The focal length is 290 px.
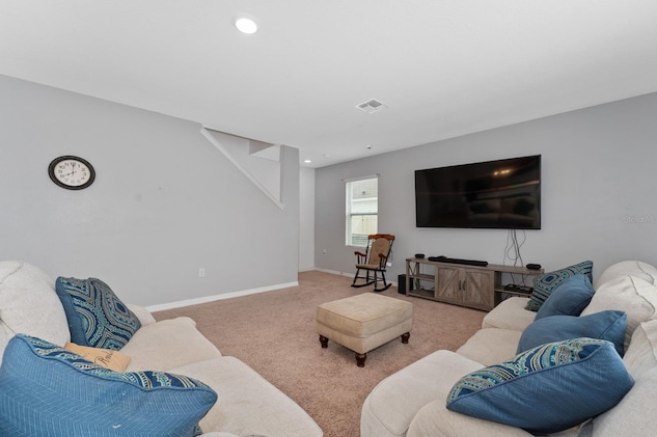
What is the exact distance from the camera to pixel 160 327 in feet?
6.59

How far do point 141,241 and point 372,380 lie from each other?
3191mm

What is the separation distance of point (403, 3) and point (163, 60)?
2004 millimetres

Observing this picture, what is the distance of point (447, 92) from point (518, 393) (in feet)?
9.65

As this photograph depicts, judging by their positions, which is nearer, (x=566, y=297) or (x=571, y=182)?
(x=566, y=297)

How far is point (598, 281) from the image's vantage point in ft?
7.76

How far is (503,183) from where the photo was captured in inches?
156

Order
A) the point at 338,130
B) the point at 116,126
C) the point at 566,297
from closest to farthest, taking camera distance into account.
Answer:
the point at 566,297 → the point at 116,126 → the point at 338,130

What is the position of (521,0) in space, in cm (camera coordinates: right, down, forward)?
(119, -134, 178)

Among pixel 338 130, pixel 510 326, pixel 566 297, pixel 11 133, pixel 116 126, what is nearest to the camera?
pixel 566 297

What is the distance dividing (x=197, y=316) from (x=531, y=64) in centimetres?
433

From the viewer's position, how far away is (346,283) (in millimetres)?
5446

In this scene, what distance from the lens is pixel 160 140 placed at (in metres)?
3.76

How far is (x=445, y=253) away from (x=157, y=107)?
4570 mm

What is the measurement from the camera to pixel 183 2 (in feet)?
6.02

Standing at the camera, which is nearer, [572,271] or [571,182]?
[572,271]

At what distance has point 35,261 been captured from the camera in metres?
3.00

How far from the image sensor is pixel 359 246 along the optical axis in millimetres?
6115

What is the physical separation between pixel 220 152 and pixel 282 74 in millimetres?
1984

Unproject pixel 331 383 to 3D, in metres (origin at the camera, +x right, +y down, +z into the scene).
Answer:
(0.02, 1.20, 2.10)

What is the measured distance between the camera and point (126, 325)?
6.03 ft

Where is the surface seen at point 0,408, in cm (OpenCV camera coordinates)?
(-63, 37, 56)
